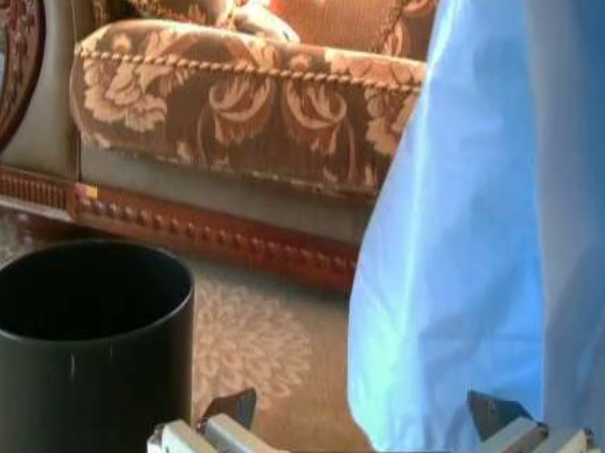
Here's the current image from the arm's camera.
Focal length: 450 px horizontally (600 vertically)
1. Find the distance between the trash bin at (x=85, y=372) and the camera. Report lengths in cm. Digits only.
43.5
2. Find the distance between pixel (x=144, y=174) and the camera. Report lengths in cm. Digits only.
108.3
3. how far the trash bin at (x=85, y=372) from pixel (x=277, y=140)
Report lengths in cm. Digits only.
56.3
4. Is the gap between the camera and pixel (x=277, y=140) smaller than 40cm? (Y/N)
N.
5. pixel (x=289, y=273) further than 49cm from cam
(Y/N)
Y.
6. From pixel (x=121, y=212), how far is pixel (x=289, y=273) (cm)? Digits only.
42.3
